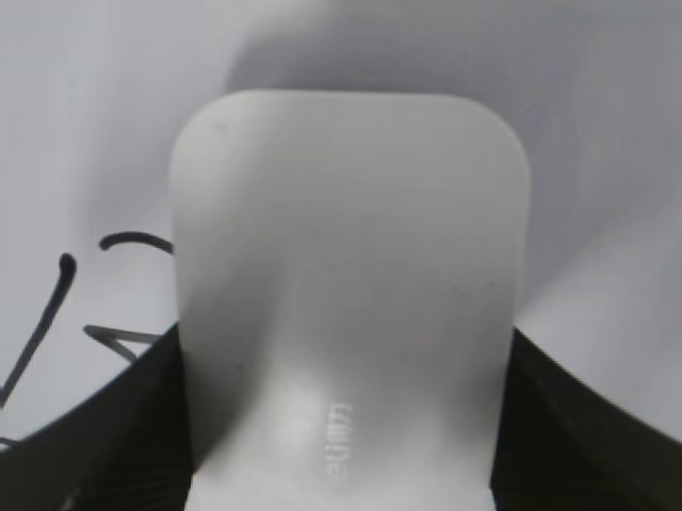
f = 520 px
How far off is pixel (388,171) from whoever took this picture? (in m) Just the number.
0.086

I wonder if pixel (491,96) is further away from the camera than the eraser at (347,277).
Yes

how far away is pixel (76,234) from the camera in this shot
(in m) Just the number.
0.121

